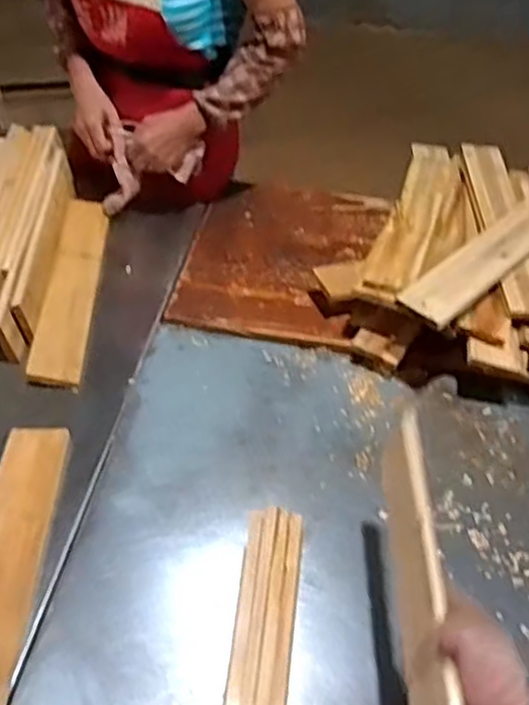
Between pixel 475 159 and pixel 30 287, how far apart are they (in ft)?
2.766

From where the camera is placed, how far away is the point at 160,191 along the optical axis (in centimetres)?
135.8

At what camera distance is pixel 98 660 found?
2.315 ft

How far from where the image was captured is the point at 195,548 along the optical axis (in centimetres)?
82.6

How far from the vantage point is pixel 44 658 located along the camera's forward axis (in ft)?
2.273

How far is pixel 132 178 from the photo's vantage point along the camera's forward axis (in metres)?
1.260

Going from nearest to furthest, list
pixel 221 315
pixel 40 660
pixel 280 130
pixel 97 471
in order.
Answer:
pixel 40 660 < pixel 97 471 < pixel 221 315 < pixel 280 130

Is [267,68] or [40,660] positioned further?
[267,68]

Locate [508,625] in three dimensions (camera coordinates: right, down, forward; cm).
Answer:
(29.3, 32.9, 78.7)

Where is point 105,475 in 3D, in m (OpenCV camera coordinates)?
(-0.211, 0.164, 0.881)

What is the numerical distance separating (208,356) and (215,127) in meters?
0.440

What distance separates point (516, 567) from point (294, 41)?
2.962ft

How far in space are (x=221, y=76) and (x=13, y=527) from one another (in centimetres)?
85.4

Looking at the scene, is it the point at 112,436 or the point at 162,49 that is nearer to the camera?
the point at 112,436

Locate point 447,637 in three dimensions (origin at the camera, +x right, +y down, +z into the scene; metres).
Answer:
(0.156, 0.244, 0.557)

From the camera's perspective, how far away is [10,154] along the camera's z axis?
4.180ft

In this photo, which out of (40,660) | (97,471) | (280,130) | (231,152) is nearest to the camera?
(40,660)

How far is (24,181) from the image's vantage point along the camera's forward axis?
1.225 meters

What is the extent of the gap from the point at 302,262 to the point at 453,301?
1.092ft

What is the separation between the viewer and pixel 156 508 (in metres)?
0.853

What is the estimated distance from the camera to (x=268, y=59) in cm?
120.1

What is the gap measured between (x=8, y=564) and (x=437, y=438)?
24.30 inches
